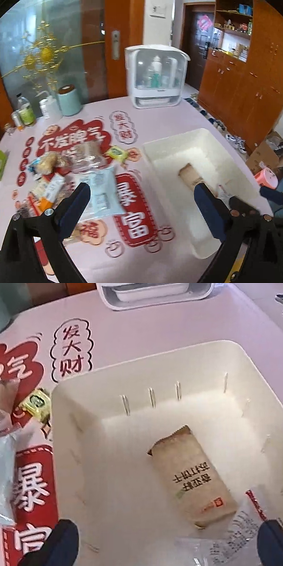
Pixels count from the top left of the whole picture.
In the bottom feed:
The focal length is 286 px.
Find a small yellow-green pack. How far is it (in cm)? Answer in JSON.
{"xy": [38, 404], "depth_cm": 39.7}
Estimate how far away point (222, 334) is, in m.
0.485
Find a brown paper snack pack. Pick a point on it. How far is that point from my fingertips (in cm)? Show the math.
Where the fingertips would meet: at (169, 525), depth ≈ 12.9 cm
Brown paper snack pack: at (193, 476), depth ≈ 31.9 cm
Forward = object depth - fingertip depth = 31.9 - 12.9 = 19.0 cm
Right of the fingertips ≈ 2.8 cm
Down from the fingertips ≈ -0.3 cm
Distance = sqrt(forward^2 + right^2 + down^2) = sqrt(19.0^2 + 2.8^2 + (-0.3)^2) = 19.2 cm
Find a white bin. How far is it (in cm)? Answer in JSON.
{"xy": [264, 428], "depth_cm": 32.3}
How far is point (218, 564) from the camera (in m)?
0.234
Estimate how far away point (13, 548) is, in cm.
29.4
